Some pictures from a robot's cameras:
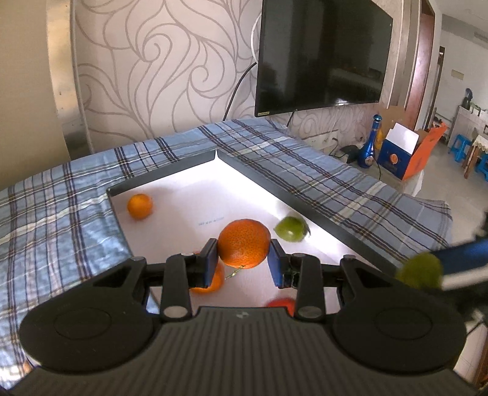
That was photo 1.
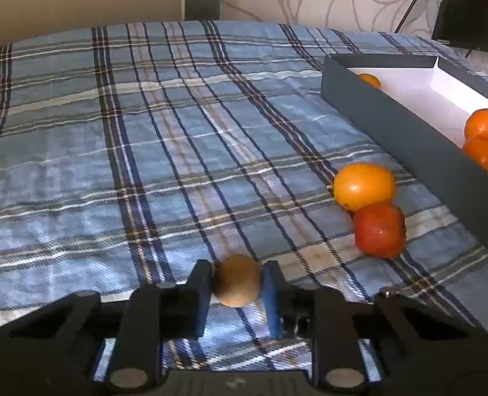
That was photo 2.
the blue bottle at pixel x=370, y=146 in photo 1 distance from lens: 111.0 centimetres.
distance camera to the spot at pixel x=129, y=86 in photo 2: 32.0 centimetres.
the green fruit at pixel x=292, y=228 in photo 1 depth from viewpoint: 23.7 centimetres.
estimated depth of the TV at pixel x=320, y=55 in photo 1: 64.9 centimetres.
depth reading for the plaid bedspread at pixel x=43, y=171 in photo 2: 22.4 centimetres.
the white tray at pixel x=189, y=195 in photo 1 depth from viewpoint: 31.2 centimetres.
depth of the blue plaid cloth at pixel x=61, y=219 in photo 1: 25.6 centimetres.
